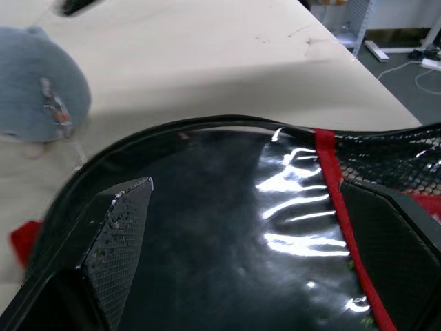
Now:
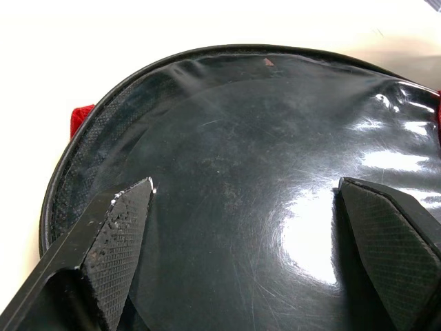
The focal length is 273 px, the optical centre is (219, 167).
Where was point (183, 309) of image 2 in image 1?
out of view
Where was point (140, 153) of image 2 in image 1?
hidden
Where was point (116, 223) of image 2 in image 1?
on the gripper
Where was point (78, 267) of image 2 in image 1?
on the gripper
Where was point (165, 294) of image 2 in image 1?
out of view
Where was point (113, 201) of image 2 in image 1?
on the gripper
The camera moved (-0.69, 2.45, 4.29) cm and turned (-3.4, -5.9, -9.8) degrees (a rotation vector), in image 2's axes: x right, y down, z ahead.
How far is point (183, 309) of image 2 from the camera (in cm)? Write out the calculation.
In image 1: out of view, so can't triangulate
Depth by eye ≈ 8.3 cm
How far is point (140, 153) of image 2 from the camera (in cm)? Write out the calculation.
In image 1: hidden, so can't triangulate
Depth by eye ≈ 11.6 cm
